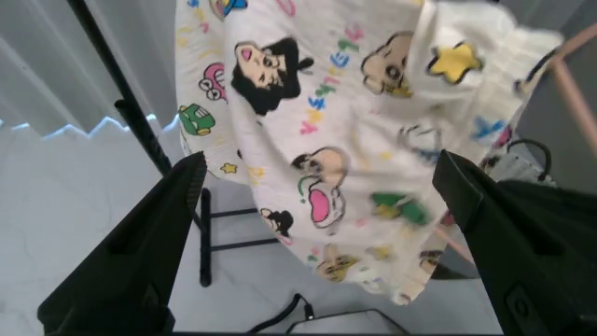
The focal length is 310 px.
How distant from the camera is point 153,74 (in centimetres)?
125.0

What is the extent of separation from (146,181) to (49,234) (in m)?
0.385

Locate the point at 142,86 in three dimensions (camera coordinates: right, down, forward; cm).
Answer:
(-63.7, -34.6, 126.2)

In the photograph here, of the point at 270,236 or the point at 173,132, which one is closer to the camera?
the point at 270,236

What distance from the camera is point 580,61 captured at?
49.53 inches

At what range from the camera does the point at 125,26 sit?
3.469 feet

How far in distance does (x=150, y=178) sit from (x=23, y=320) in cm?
60.9

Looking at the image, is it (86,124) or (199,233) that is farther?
(86,124)

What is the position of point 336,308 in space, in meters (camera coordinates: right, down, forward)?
(0.145, 0.490, 1.067)

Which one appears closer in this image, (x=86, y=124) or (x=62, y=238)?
(x=62, y=238)

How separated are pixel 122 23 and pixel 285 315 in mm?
1160

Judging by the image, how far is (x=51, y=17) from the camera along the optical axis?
99.9 cm

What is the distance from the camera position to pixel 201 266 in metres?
1.092

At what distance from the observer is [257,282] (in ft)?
3.612

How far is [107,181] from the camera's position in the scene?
128.0 centimetres

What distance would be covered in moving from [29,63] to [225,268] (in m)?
1.043

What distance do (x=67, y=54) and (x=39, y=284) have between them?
0.831 m

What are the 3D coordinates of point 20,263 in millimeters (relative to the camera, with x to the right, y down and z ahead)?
(-979, 336, 1075)

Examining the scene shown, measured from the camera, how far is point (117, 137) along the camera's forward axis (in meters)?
1.403

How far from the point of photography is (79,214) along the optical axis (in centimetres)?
119.4

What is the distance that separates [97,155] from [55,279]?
1.757 ft
